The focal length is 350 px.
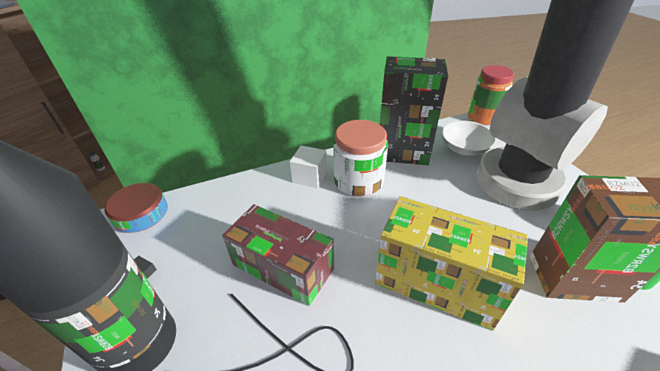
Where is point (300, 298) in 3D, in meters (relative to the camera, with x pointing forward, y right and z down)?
(0.441, -0.037, 0.144)

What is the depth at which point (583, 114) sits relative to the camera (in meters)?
0.452

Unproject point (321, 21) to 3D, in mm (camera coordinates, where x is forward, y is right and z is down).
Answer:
(801, -20, -378)

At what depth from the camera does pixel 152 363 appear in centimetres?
38.4

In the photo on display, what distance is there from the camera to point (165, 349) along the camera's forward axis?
396mm

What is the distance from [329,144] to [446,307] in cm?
68.8

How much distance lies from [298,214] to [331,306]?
169mm

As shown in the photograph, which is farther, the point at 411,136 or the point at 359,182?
the point at 411,136

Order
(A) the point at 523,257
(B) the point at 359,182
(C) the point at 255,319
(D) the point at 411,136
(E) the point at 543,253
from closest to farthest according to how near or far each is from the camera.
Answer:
(A) the point at 523,257 → (C) the point at 255,319 → (E) the point at 543,253 → (B) the point at 359,182 → (D) the point at 411,136

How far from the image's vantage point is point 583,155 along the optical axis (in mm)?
2058

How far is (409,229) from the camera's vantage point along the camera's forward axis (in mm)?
399

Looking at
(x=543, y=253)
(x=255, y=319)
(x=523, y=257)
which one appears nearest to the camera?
(x=523, y=257)

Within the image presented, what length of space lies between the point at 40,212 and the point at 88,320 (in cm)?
11.6

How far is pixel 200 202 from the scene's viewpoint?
0.586m

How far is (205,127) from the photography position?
853mm

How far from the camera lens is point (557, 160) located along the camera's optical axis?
1.573 ft

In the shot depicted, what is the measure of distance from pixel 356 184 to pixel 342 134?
0.084 metres

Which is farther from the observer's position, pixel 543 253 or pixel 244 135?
pixel 244 135

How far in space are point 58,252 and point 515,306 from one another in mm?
480

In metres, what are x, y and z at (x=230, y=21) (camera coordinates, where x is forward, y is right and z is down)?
(0.727, -0.208, -0.343)

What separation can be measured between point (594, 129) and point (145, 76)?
815 millimetres

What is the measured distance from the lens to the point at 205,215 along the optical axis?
1.852ft

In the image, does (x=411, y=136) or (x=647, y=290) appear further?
(x=411, y=136)
